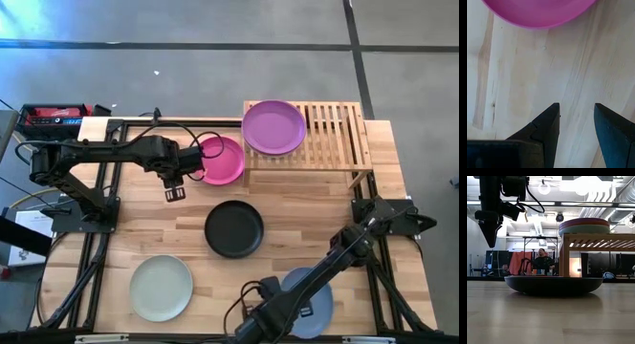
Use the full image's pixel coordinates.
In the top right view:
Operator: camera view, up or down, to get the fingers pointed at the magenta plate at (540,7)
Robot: up
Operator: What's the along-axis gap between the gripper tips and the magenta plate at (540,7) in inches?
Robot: 5 inches
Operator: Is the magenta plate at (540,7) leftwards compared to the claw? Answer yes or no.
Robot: yes
